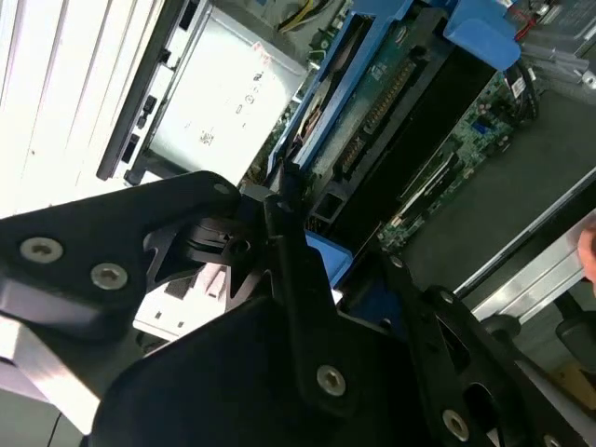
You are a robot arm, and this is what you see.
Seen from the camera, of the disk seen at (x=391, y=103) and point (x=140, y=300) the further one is the disk seen at (x=391, y=103).
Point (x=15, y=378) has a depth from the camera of 7 centimeters.
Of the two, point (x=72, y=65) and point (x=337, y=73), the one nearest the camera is point (x=337, y=73).
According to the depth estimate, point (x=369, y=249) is 13 centimeters from the camera.
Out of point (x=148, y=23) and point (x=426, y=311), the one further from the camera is point (x=148, y=23).
